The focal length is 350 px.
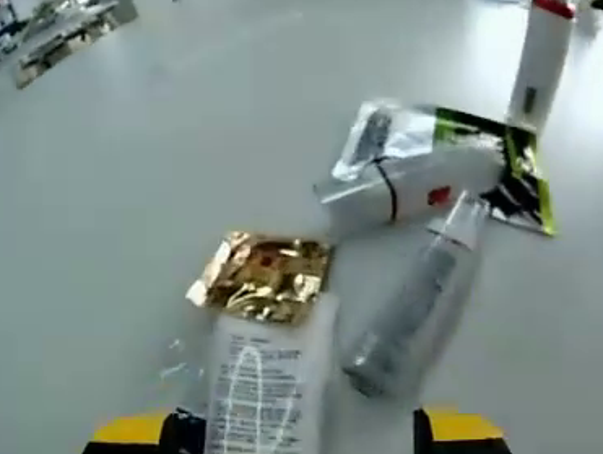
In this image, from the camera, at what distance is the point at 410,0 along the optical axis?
58.4cm

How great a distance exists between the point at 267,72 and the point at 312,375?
33.2 centimetres

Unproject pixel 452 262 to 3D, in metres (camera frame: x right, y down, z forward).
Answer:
(0.072, 0.015, 0.151)

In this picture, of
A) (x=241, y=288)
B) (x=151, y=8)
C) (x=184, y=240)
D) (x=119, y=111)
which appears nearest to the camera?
(x=241, y=288)

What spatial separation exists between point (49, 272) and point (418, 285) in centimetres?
25.4

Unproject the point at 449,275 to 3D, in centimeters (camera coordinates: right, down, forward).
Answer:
(6.9, 2.1, 14.8)

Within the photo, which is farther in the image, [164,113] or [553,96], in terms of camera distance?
[164,113]

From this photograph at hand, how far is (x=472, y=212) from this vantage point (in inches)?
7.27

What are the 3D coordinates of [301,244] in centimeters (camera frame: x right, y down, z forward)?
(0.0, 1.0, 19.6)

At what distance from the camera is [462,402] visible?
0.438ft

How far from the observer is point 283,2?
60.8cm

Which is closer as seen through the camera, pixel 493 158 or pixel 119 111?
pixel 493 158

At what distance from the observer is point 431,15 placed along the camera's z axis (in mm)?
504

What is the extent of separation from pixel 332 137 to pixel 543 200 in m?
0.170

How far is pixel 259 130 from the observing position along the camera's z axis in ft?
0.929

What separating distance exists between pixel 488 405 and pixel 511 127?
0.238 meters

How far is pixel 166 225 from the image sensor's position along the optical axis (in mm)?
225

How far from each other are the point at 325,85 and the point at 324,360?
272 millimetres

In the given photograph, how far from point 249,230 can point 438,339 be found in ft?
0.417

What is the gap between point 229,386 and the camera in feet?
0.441

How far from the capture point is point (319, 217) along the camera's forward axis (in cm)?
21.4

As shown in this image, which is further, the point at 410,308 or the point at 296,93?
the point at 296,93

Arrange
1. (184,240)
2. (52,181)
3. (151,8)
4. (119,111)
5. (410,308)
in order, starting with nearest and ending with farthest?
(410,308) → (184,240) → (52,181) → (119,111) → (151,8)
